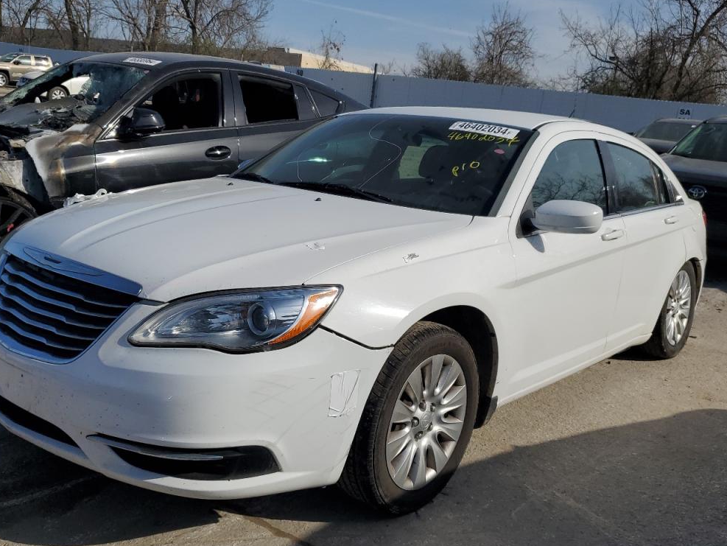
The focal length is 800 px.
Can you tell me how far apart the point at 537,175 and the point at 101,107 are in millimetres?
3634

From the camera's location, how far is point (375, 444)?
2.91m

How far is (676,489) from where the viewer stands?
367 cm

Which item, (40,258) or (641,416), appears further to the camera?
(641,416)

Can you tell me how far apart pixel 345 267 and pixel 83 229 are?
3.70 feet

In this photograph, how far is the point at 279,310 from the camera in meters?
2.68

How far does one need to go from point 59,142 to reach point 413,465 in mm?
3757

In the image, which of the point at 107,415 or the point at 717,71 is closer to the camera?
the point at 107,415

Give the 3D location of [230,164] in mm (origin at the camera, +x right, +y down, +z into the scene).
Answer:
(-1055, -861, 6422)

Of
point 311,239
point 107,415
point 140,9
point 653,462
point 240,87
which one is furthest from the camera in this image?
point 140,9

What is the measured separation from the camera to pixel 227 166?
21.0ft

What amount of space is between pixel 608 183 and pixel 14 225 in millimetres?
3977

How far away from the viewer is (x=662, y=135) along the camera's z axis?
1538 centimetres

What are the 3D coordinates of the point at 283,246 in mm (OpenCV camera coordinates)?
(-299, -99, 3002)

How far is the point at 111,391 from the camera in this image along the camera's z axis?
2.60m

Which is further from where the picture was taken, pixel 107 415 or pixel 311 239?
pixel 311 239

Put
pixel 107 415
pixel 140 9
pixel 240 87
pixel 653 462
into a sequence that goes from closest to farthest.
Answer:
pixel 107 415, pixel 653 462, pixel 240 87, pixel 140 9

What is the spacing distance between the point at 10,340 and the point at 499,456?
2.25m

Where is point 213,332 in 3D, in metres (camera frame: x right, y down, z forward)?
(-0.50, 0.20, 2.65)

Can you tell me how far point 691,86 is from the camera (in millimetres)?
32138

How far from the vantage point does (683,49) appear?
32.1m

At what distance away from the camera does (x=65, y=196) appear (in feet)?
18.6

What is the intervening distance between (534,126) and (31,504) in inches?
114
